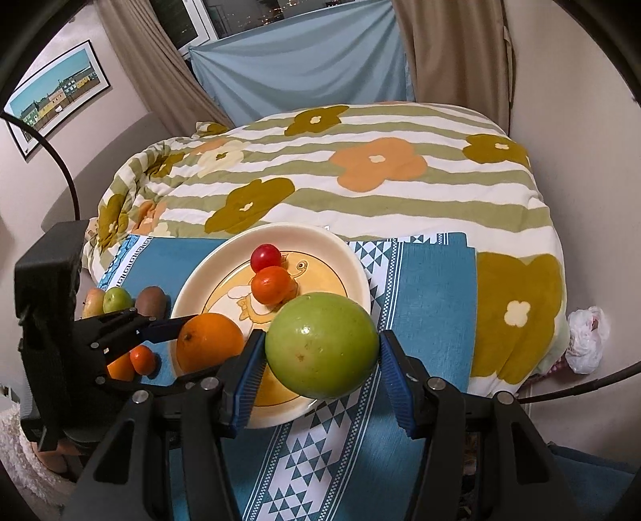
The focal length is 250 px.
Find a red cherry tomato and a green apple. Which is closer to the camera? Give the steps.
Red cherry tomato: pixel (265, 255), depth: about 24.1 cm
Green apple: pixel (321, 342), depth: about 9.1 cm
Compare the depths: 9.1 < 24.1
Closer to the camera: green apple
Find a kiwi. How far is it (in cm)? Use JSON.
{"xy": [152, 299], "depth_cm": 25.8}
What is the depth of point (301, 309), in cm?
9.9
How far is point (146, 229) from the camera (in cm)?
86.3
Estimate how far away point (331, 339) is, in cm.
9.1
